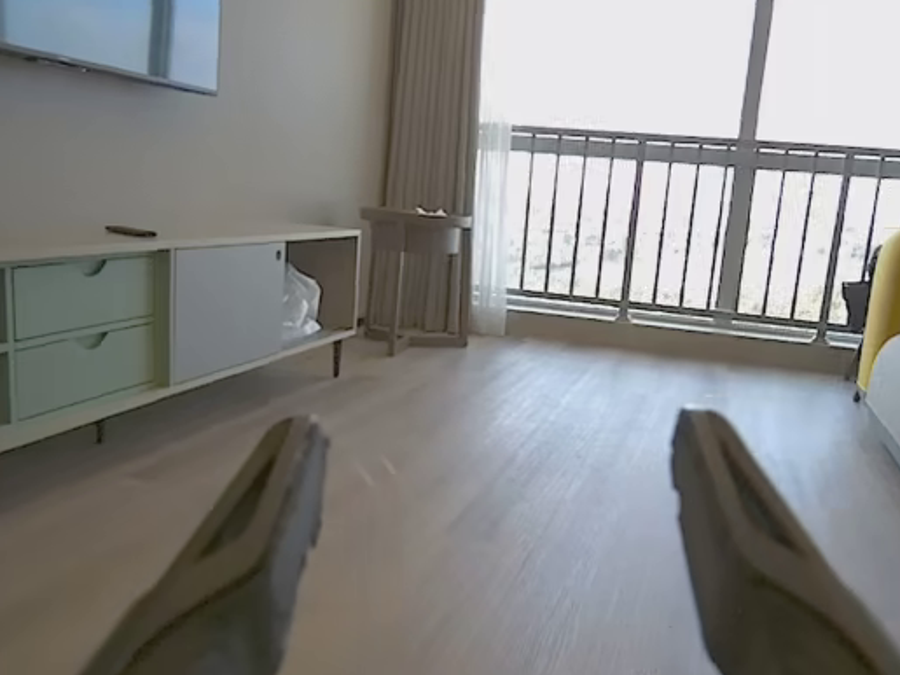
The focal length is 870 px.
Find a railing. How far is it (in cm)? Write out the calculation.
Location: (636, 205)
Edge pixels: (727, 321), (738, 140)
Size in the image = sqrt((738 - 727)^2 + (321 - 140)^2) = 181 px
Actual size: about 74.4 cm
Distance = focal length * actual size / size in the image = 870 * 74.4 / 181 = 357.6 cm
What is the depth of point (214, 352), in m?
2.066
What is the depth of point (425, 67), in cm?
363.4
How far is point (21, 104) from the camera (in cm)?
188.2
